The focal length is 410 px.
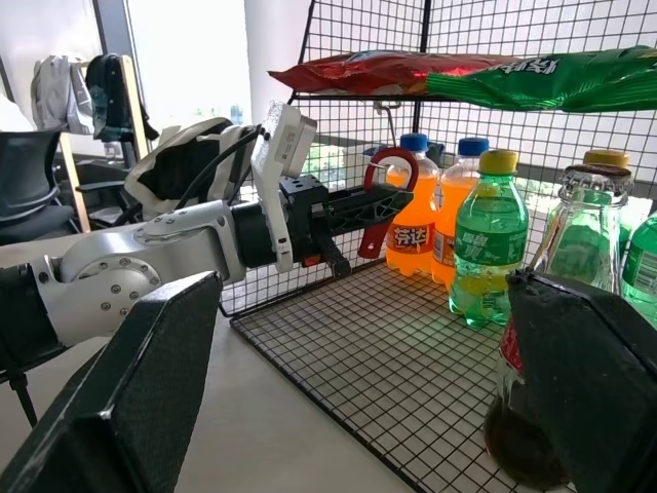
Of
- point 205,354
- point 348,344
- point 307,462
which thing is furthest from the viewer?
point 348,344

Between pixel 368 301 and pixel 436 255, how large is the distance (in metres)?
0.085

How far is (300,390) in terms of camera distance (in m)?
0.300

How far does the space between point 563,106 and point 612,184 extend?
42 millimetres

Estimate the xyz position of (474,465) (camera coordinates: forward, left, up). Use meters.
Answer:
(0.239, -0.090, -0.131)

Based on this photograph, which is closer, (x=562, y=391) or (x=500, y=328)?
(x=562, y=391)

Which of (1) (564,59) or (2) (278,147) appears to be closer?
(1) (564,59)

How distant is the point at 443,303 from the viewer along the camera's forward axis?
0.399 metres

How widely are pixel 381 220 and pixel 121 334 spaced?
25.5 cm

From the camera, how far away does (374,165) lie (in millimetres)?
305

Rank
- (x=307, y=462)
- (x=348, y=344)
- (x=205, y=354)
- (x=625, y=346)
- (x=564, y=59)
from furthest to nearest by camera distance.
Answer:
(x=348, y=344)
(x=307, y=462)
(x=564, y=59)
(x=205, y=354)
(x=625, y=346)

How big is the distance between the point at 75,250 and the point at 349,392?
20.5cm

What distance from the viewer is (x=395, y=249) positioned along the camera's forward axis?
0.446m

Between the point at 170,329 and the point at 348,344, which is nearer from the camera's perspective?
the point at 170,329

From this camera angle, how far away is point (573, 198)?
191mm

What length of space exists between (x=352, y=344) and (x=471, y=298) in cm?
11.2

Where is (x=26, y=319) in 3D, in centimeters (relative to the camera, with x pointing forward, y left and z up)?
(22.1, 16.5, -4.1)

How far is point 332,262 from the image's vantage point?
0.915 ft

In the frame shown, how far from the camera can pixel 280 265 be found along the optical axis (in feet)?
0.904

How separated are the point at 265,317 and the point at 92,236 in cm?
17.7

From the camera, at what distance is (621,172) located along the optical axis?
18.8 centimetres

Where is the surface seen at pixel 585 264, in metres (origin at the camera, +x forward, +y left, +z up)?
(0.196, -0.128, -0.009)

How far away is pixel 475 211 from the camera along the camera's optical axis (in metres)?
0.334
